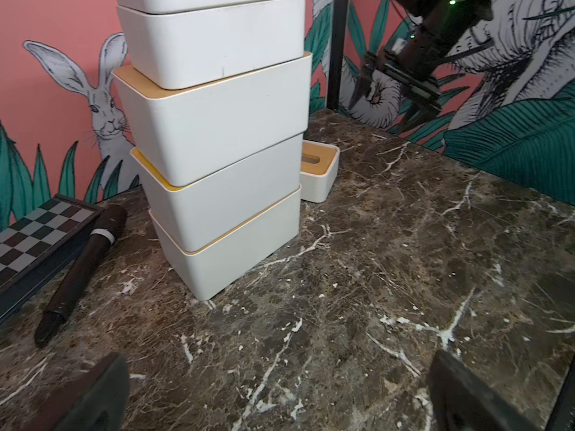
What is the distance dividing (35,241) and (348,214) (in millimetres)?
534

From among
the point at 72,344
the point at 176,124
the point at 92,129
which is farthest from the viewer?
the point at 92,129

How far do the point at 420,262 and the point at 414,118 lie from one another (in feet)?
0.699

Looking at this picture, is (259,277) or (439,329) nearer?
(439,329)

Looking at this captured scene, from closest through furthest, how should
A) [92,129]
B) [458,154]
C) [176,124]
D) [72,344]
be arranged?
1. [176,124]
2. [72,344]
3. [92,129]
4. [458,154]

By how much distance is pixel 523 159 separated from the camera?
2.273ft

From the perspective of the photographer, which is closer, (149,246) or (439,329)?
(439,329)

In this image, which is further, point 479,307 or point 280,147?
point 479,307

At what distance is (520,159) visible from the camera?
696mm

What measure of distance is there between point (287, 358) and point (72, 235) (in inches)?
15.47

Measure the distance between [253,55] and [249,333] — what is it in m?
0.319

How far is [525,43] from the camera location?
1.971ft

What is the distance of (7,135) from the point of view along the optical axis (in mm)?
505

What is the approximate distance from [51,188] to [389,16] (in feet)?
2.842

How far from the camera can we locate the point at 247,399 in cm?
36.0

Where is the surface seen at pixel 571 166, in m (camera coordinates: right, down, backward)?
(0.567, -0.094, -0.636)

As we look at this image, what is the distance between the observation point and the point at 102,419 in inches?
3.35

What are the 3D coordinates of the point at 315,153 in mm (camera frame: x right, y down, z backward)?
(58, -123, -645)

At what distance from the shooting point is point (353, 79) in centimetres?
93.3

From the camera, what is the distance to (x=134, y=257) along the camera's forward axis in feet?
1.684

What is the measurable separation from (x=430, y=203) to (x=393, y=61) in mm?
277

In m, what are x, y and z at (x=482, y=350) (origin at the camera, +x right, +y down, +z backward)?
(0.239, 0.154, -0.402)

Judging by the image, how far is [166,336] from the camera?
41.3cm
